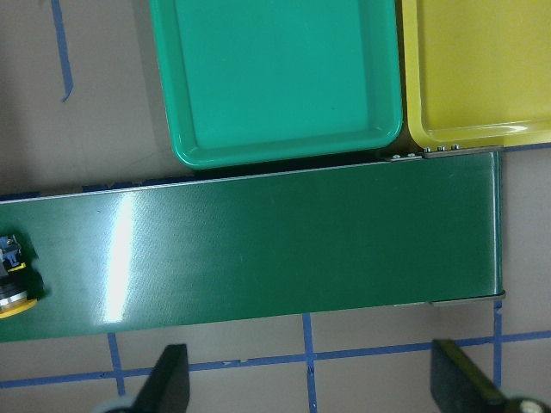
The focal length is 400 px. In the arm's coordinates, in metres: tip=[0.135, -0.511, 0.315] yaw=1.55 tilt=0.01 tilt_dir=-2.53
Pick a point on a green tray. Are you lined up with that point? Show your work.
Green tray: pixel (269, 79)
Where the gripper would land: (291, 237)
Offset right in the image ≈ -0.020 m
Offset up in the image ≈ 0.170 m
Image right, in the arm's axes = (cos(yaw), sin(yaw)) = (cos(1.55), sin(1.55)) = (0.021, 1.000)
Image up, in the arm's axes = (-sin(yaw), cos(yaw)) = (-1.000, 0.021)
Move = offset right × image right + offset up × image up = -0.020 × (0.021, 1.000) + 0.170 × (-1.000, 0.021) = (-0.170, -0.016) m
Target = tip + move = (0.135, -0.511) + (-0.170, -0.016) = (-0.035, -0.527) m
Distance to move = √((-0.170)² + (-0.016)²) = 0.171 m
Lined up (within 0.02 m)? 0.171 ≥ 0.02, so no
